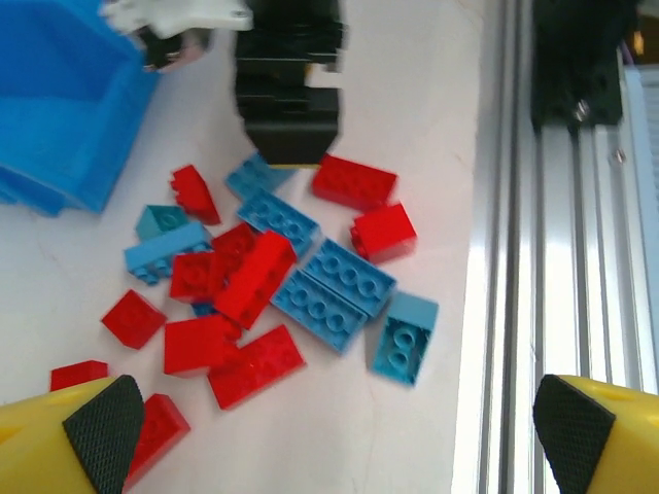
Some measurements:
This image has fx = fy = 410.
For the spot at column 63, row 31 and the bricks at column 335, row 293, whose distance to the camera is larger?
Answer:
The spot at column 63, row 31, I'd say.
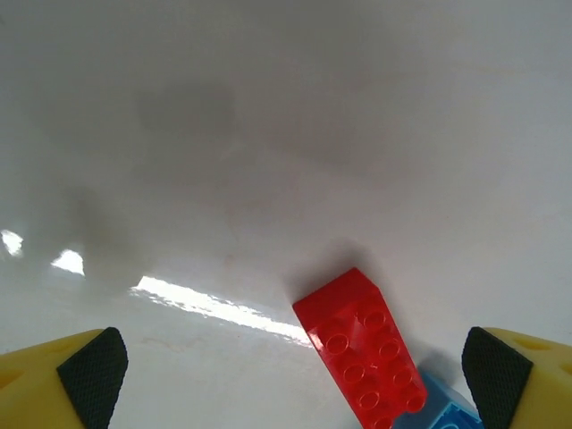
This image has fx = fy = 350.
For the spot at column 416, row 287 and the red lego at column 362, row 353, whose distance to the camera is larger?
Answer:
The spot at column 416, row 287, I'd say.
